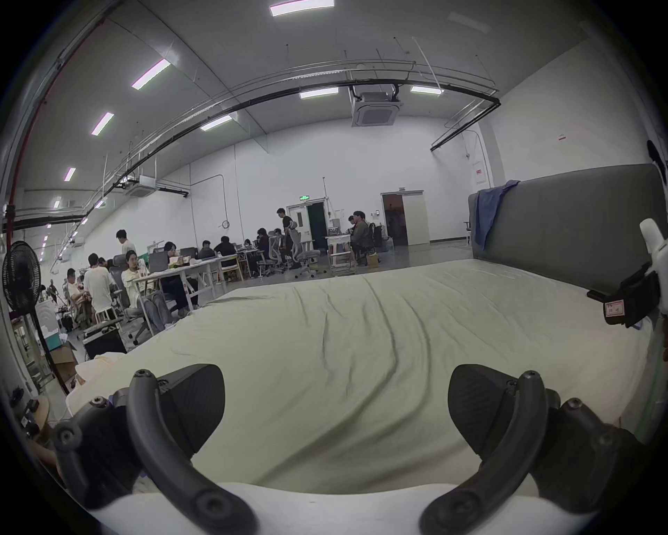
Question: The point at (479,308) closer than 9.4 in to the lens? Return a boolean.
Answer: False

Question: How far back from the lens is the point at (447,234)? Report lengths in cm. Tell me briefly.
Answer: The point at (447,234) has a depth from the camera of 697.5 cm.

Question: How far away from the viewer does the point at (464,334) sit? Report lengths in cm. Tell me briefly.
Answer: Relative to the camera, the point at (464,334) sits at a depth of 45.3 cm.

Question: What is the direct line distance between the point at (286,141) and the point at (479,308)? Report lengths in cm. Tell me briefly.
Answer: Measured point to point, the point at (286,141) and the point at (479,308) are 814.7 cm apart.

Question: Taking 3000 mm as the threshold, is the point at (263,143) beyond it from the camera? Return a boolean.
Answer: True

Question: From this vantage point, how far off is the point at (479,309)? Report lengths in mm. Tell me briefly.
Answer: The distance from the camera to the point at (479,309) is 565 mm.

